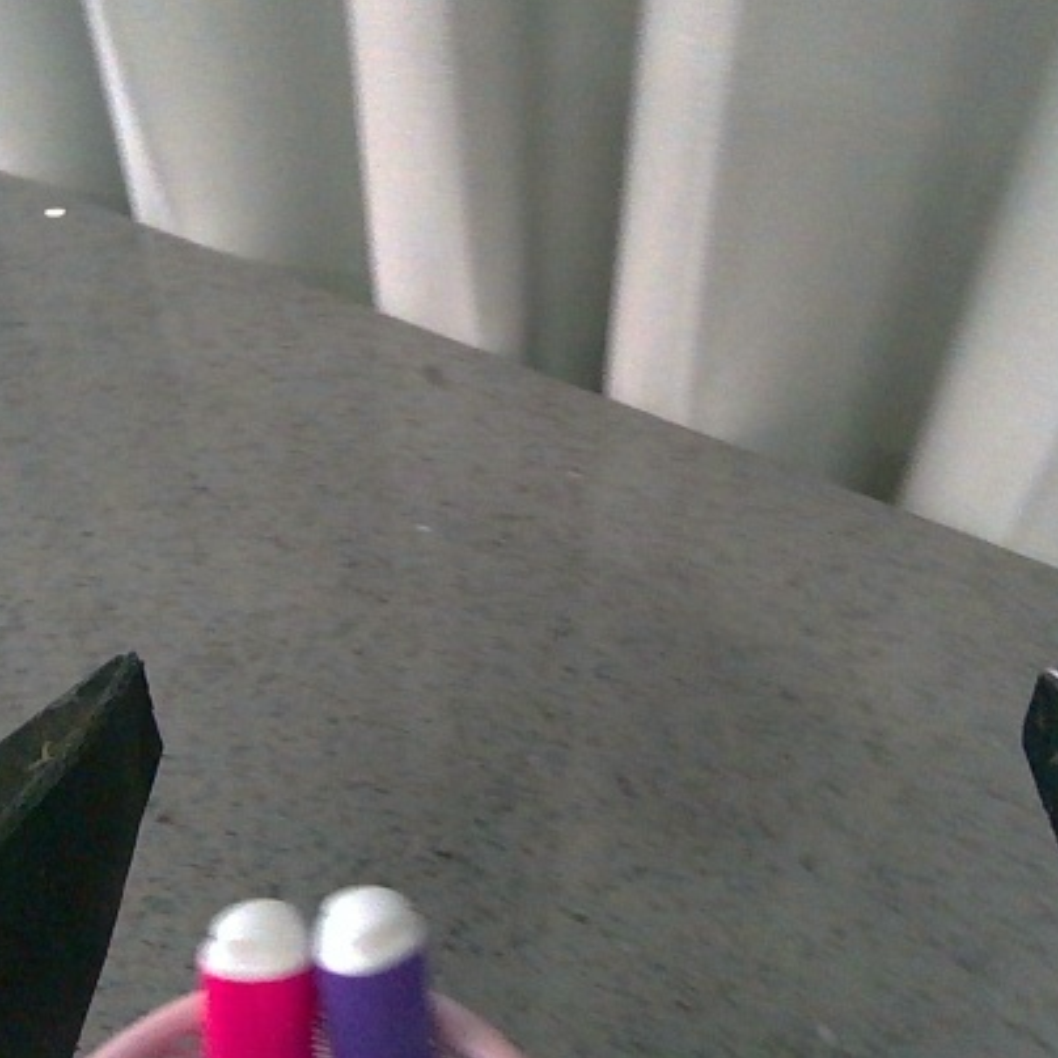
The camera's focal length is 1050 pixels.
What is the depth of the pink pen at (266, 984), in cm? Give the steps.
Physical size ~ 1.5 cm
Endpoints: (200, 984), (312, 984)
Size in pixels = 312 - 200 = 112 px
Distance = focal length * physical size / size in pixels = 1050 * 1.5 / 112 = 14.1 cm
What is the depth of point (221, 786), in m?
0.290
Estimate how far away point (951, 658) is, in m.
0.326
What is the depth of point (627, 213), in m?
0.378
